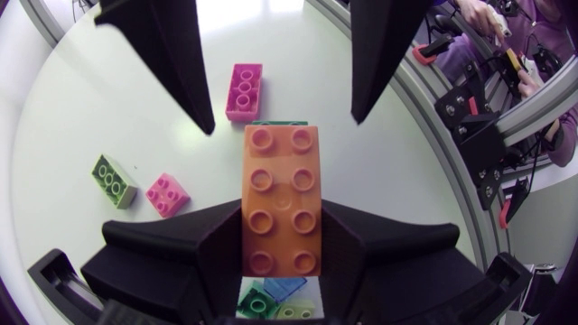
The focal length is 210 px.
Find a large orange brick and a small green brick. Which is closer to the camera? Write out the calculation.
Large orange brick: at (282, 175), depth ≈ 7.8 cm
Small green brick: at (115, 183), depth ≈ 16.2 cm
Depths: 7.8 < 16.2
Closer to the camera: large orange brick
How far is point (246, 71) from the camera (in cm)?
20.8
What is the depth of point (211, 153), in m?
0.199
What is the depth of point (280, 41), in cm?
25.4
